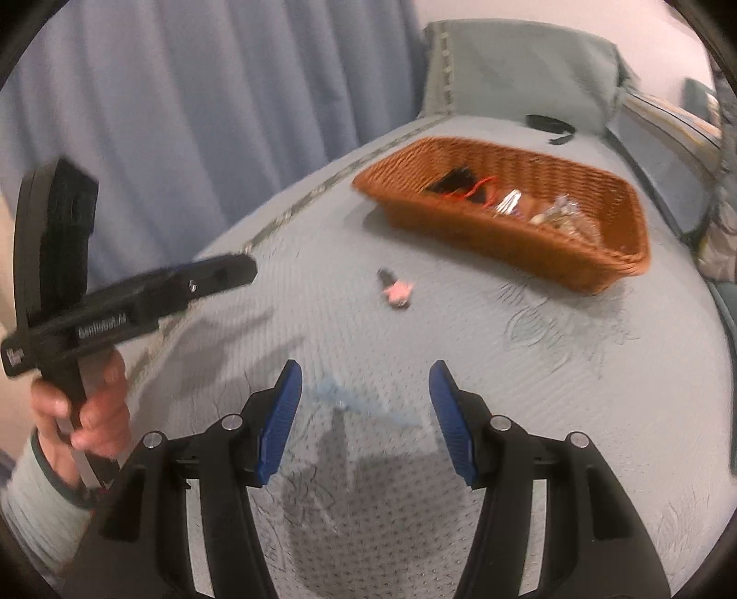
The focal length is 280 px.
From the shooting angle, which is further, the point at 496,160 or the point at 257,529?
the point at 496,160

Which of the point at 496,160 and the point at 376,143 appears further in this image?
the point at 376,143

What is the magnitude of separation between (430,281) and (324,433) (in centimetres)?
15.1

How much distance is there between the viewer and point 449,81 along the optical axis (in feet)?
2.732

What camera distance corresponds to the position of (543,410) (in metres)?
0.143

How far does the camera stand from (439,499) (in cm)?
12.4

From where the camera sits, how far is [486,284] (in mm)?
226

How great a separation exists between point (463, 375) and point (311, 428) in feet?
0.347

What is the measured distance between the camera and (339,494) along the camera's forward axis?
136mm

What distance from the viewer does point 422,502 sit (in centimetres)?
12.5

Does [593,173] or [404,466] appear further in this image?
[593,173]

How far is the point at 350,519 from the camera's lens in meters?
0.124

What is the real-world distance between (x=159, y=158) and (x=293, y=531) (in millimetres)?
570

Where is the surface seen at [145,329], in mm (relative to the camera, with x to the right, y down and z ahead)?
(-97, 13, 96)

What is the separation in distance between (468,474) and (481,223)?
0.179m

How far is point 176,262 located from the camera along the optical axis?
18.63 inches

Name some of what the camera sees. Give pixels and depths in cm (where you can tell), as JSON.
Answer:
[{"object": "small pink hair clip", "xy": [397, 290], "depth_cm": 22.9}, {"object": "brown wicker basket", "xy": [593, 272], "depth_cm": 16.2}, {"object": "black strap", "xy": [549, 123], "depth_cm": 65.4}, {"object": "red cord", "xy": [476, 187]}]

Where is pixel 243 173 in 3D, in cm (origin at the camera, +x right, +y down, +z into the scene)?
(-26.5, -27.0, 52.8)
